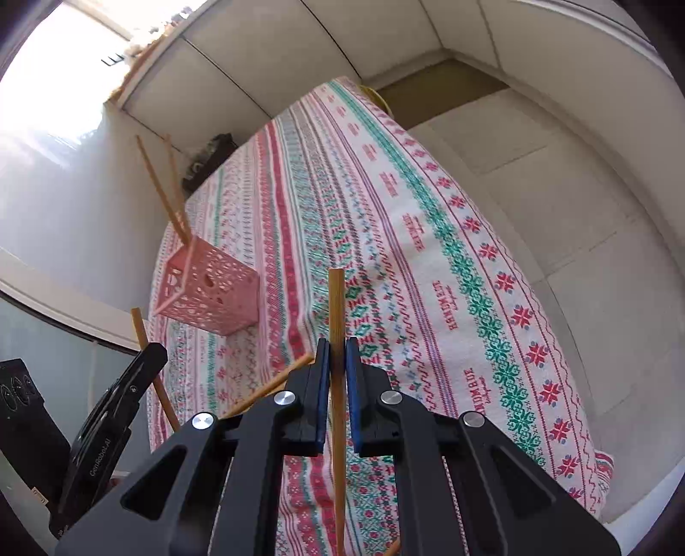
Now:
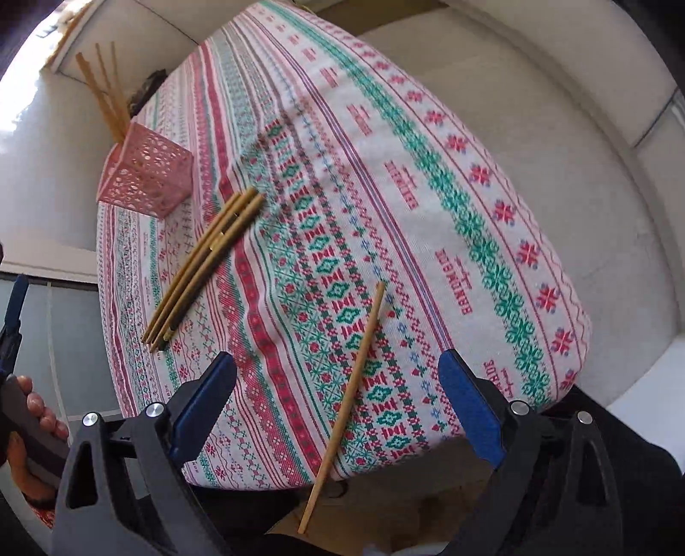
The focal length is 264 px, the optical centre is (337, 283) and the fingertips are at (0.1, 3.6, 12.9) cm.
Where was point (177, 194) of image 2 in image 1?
[241, 321]
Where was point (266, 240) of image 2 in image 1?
[334, 419]
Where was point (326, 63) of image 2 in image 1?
[410, 205]
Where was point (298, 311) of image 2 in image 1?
[359, 485]
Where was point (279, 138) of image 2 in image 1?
[356, 302]
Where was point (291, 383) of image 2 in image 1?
[342, 532]
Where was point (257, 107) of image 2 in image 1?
[331, 245]
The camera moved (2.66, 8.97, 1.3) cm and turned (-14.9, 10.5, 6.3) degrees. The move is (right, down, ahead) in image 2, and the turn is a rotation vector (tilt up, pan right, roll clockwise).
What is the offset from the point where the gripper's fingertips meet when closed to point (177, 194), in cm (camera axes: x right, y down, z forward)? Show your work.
In image 1: (241, 321)
Lens distortion: too large to triangulate
Estimated depth: about 25.0 cm
Right of the camera: about -18.5 cm
Down from the camera: about -10.2 cm
From the fingertips = (right, down, depth) - fingertips = (-18.5, -10.2, 25.0) - (0.1, 3.6, 12.9) = (-18.6, -13.8, 12.1) cm
Is that point where the fingertips would close? no
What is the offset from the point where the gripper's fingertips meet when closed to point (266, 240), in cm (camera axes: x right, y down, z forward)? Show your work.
In image 1: (334, 419)
Lens distortion: too large to triangulate
Estimated depth: about 20.2 cm
Right of the camera: about -5.6 cm
Down from the camera: about -3.4 cm
From the fingertips = (right, down, depth) - fingertips = (-5.6, -3.4, 20.2) - (0.1, 3.6, 12.9) = (-5.7, -7.0, 7.3) cm
Is that point where the fingertips would close? no
